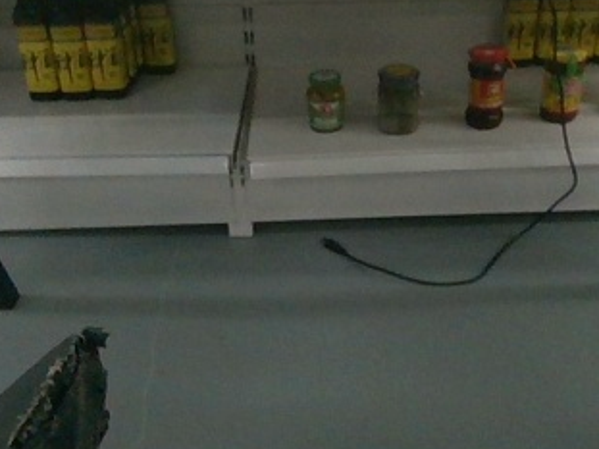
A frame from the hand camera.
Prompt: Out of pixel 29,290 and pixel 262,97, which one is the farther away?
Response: Pixel 262,97

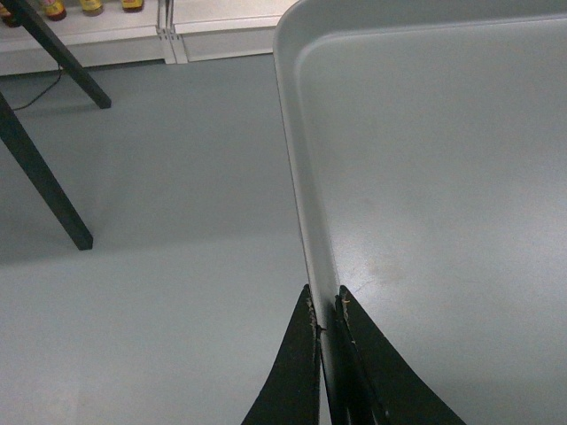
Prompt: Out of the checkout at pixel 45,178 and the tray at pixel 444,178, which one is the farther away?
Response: The checkout

